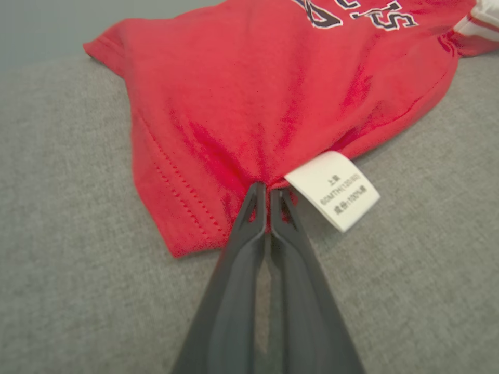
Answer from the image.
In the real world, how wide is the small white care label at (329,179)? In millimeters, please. 28 millimeters
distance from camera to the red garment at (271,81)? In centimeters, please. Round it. 13 centimeters
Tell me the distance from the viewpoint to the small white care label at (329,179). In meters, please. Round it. 0.09 meters
